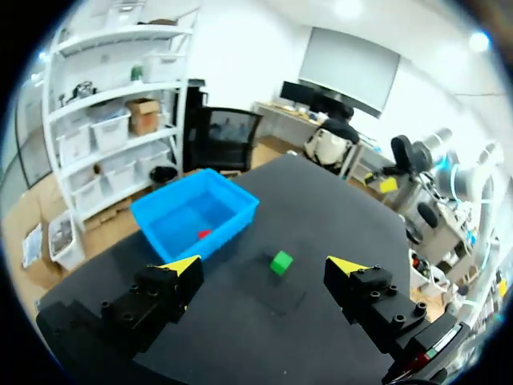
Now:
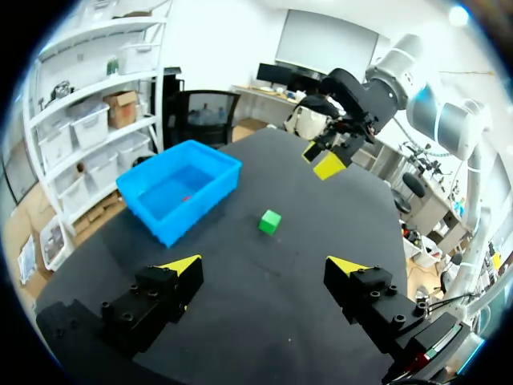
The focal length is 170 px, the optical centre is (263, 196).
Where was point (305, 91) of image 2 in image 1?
[327, 113]
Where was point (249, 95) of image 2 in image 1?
[272, 113]
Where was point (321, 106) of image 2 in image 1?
[341, 130]
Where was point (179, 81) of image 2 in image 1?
[203, 94]
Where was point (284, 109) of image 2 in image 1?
[305, 130]
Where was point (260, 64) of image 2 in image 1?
[284, 82]
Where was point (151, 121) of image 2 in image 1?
[172, 132]
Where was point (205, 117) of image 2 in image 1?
[226, 132]
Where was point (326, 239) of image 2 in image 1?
hidden
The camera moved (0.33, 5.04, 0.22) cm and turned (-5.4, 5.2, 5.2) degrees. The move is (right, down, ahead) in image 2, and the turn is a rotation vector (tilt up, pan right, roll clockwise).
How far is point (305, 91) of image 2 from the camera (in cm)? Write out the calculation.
Match in image 1: (327, 113)
Lens distortion: too large to triangulate
Estimated depth ≈ 245.7 cm
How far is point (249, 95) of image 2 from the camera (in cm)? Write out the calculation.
Match in image 1: (272, 113)
Lens distortion: too large to triangulate
Estimated depth ≈ 284.6 cm
